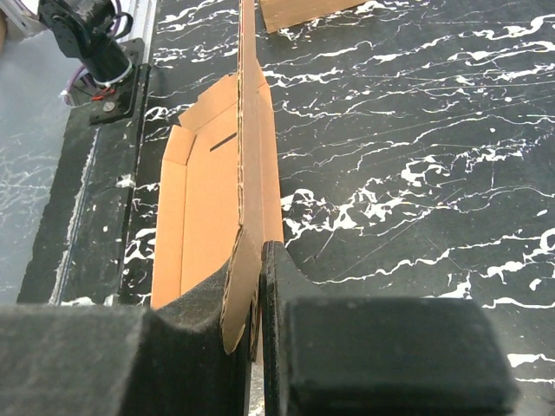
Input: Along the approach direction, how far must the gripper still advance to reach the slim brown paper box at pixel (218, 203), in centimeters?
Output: 14.0 centimeters.
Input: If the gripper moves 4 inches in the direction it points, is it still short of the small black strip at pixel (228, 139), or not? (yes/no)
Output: Yes.
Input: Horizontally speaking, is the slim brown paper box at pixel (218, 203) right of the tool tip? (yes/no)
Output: No.
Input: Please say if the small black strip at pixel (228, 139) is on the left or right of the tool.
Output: Left.
